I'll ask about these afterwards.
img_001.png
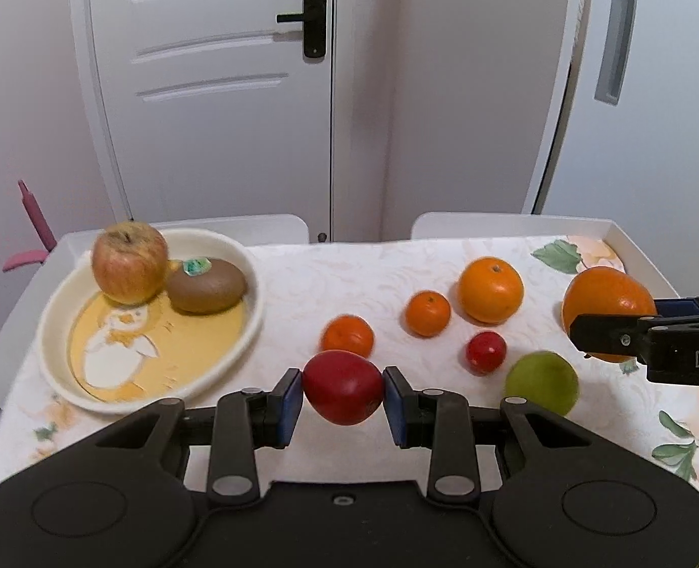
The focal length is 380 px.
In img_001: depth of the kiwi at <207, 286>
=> About 27.4 centimeters.
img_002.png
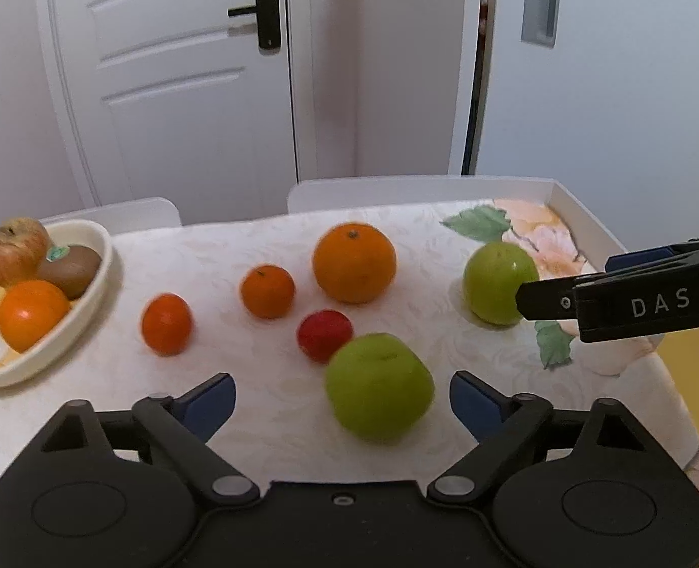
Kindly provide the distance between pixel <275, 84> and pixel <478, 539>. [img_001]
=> I'd say 119.1 centimeters.
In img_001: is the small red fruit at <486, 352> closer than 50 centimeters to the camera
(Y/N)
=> Y.
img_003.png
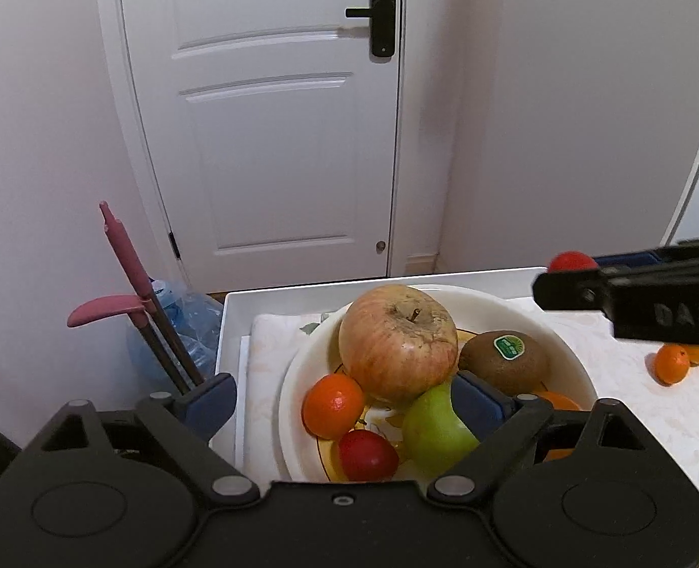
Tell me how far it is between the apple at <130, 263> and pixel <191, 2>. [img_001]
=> Best guess: 101.4 centimeters.
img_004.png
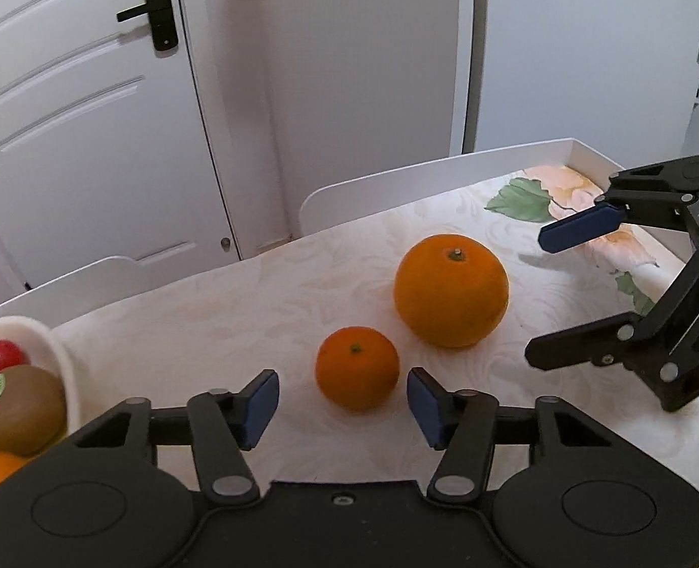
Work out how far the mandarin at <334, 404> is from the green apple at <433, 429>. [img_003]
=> I get 5.5 centimeters.
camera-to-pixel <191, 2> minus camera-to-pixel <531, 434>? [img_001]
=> Depth difference is 72.0 centimeters.
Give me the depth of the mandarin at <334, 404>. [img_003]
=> Looks like 19.5 centimeters.
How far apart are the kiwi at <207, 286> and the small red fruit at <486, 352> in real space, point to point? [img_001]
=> ~21.4 centimeters
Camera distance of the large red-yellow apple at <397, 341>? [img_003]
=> It's roughly 19.4 centimeters from the lens.
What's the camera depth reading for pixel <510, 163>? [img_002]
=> 40.8 centimeters.
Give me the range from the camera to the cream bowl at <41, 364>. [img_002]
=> 18.9 centimeters or so.
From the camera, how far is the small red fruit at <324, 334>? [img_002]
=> Maybe 21.3 centimeters.
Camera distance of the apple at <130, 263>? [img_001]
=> About 25.8 centimeters from the camera.
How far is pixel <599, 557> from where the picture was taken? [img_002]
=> Roughly 3.5 centimeters.
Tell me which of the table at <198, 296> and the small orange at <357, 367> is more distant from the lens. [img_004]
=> I'd go with the table.
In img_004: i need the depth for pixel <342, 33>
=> Roughly 44.7 centimeters from the viewpoint.
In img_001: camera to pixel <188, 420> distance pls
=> Roughly 9.1 centimeters from the viewpoint.
